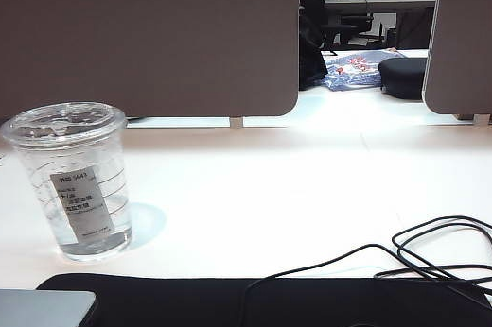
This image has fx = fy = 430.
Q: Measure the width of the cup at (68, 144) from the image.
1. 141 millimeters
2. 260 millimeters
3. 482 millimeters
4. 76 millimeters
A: 4
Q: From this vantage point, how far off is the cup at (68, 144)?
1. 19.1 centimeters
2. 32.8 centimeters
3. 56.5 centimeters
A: 2
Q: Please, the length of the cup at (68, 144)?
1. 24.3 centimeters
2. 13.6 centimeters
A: 2
